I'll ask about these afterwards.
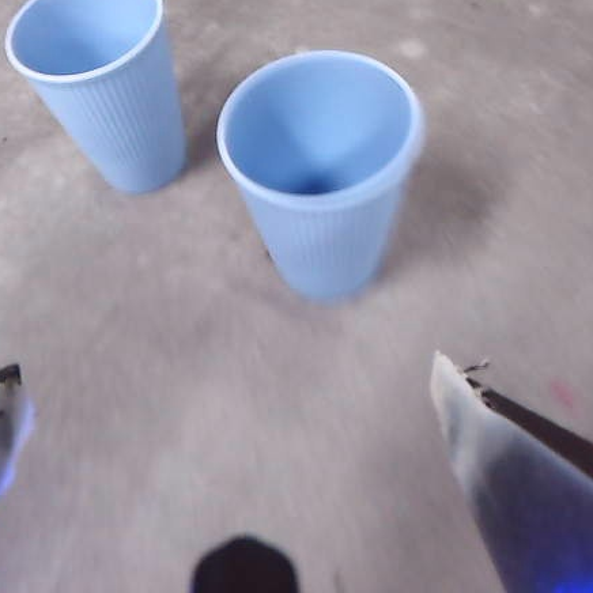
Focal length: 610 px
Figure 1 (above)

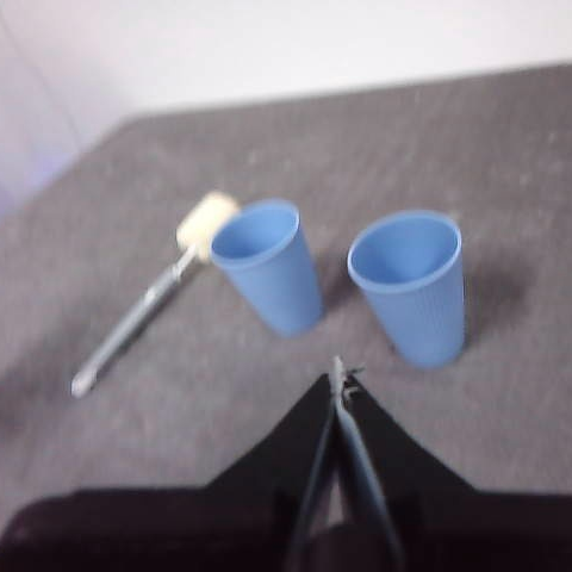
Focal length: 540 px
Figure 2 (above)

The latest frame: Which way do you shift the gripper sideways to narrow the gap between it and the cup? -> Right.
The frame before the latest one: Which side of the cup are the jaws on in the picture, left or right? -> Right.
